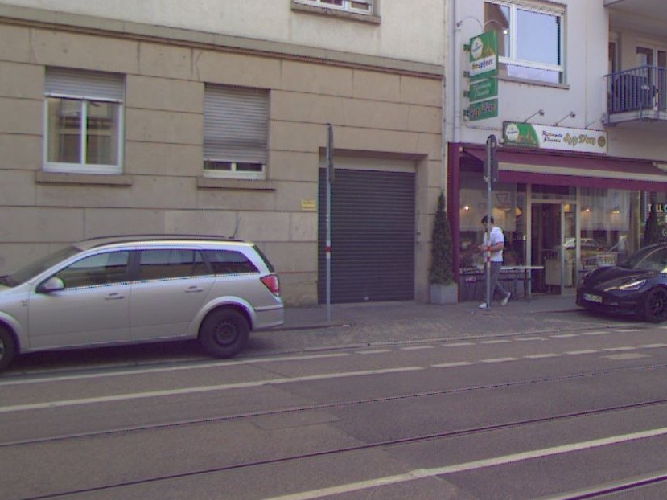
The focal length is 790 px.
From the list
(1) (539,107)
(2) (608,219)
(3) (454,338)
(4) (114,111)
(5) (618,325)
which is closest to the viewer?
(3) (454,338)

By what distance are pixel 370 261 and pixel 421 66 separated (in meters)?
3.98

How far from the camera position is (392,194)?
16.5m

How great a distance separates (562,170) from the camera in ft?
55.0

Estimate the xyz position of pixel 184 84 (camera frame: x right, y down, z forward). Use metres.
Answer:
(-2.52, -2.79, 14.37)

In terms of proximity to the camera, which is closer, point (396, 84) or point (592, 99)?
point (396, 84)

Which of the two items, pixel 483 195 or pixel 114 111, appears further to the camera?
pixel 483 195

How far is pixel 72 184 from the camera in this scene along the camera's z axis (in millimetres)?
13736

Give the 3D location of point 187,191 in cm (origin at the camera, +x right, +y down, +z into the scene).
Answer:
(-248, -99, 1447)

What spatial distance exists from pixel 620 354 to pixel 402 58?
8.69 metres

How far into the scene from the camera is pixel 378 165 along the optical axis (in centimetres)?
1637

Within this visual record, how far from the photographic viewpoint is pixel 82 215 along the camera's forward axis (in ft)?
45.4

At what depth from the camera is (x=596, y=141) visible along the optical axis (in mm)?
18122

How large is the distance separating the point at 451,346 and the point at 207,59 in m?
7.11

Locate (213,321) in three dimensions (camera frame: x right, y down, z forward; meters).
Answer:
(-1.50, 0.87, 10.74)

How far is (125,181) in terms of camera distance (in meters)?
14.0

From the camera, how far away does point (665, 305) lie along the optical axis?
46.4 ft

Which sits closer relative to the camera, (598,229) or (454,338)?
(454,338)

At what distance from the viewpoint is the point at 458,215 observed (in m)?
17.7

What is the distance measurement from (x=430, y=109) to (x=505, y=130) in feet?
6.36

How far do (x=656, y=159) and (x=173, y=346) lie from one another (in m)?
13.4

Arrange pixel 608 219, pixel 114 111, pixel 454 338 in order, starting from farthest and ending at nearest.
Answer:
pixel 608 219
pixel 114 111
pixel 454 338

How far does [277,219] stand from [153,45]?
3.58 metres
